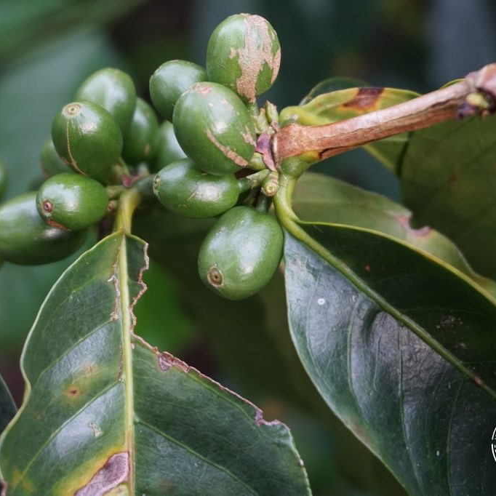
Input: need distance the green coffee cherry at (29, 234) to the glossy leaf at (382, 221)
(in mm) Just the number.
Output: 63
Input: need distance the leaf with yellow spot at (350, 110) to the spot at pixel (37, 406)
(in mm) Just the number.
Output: 73
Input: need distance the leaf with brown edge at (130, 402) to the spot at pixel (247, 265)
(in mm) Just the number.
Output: 28
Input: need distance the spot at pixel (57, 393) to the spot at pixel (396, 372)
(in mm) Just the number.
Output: 53
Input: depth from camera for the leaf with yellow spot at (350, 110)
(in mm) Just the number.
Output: 182
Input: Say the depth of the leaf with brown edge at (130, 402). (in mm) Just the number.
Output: 162
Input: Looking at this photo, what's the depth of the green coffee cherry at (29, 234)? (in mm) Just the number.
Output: 178
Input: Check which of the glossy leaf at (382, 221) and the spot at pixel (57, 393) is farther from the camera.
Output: glossy leaf at (382, 221)
